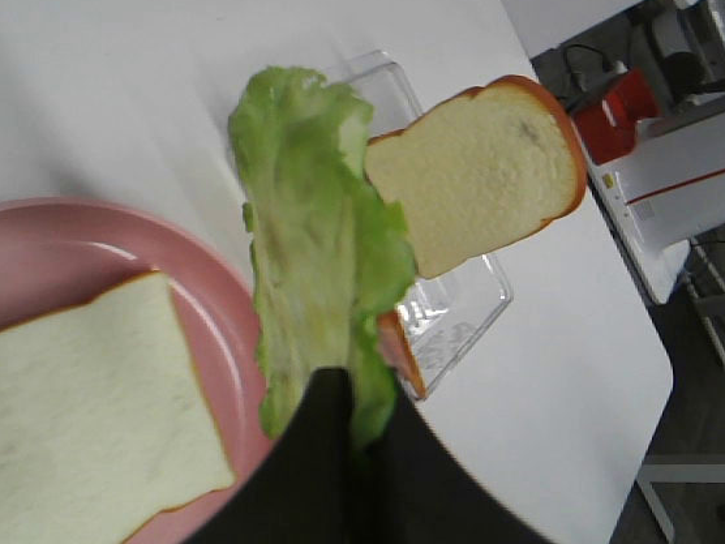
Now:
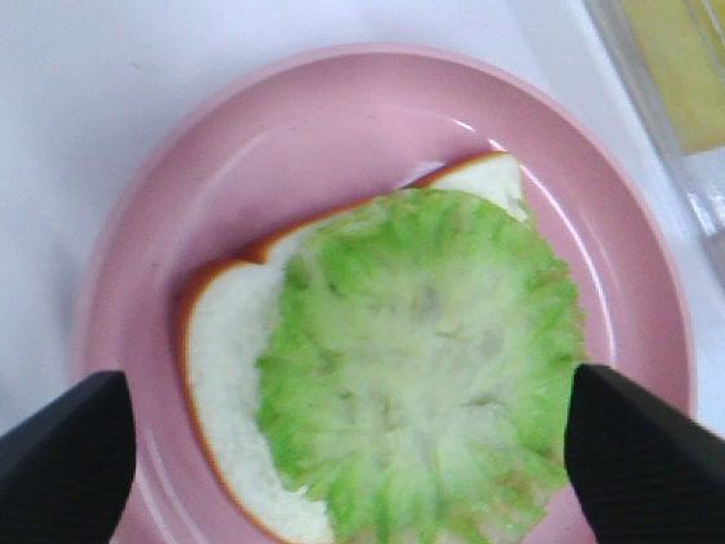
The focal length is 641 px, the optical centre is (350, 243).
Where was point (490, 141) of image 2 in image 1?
[151, 264]
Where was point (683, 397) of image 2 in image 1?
hidden
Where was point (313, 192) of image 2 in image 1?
out of view
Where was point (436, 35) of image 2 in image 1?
[107, 184]
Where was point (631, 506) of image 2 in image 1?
on the gripper
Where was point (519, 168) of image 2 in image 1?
[170, 286]
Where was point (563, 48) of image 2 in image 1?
[212, 195]
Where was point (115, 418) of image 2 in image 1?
on the gripper
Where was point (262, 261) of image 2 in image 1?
out of view
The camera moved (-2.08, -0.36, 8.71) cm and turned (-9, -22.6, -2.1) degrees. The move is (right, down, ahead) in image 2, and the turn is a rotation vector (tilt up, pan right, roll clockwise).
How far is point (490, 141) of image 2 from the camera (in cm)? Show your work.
Match in image 1: (151, 264)
Lens distortion: small
With the camera's turn undone = (151, 264) rotated by (9, 22.6, 2.1) degrees = (411, 160)
Disparity in x = 411 - 490 = -79 px
Pixels from centre = 411 - 350 = 61 px
Depth = (focal length × move right - pixels from centre × move ahead) / disparity = (641 × (-2.08) - 61 × 8.71) / (-79) = (-1333.28 - 531.31) / (-79) = -1864.59 / (-79) = 23.6 cm
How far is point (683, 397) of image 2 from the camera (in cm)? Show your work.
Match in image 1: hidden, so can't triangulate
Depth by eye ≈ 23.4 cm
